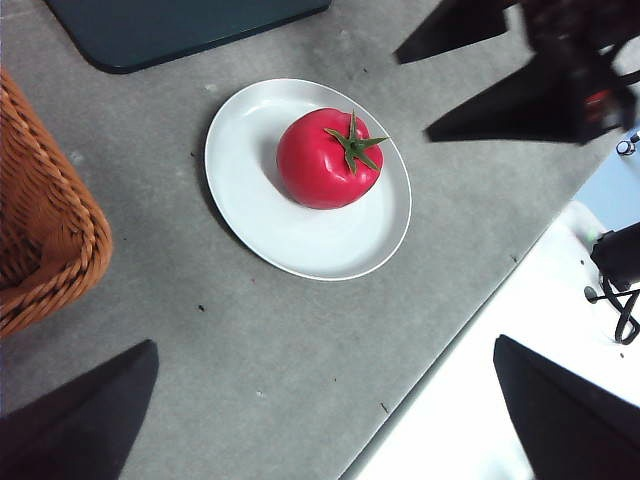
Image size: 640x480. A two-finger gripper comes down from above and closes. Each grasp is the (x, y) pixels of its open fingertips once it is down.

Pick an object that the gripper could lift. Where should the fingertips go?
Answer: [[285, 123], [369, 198]]

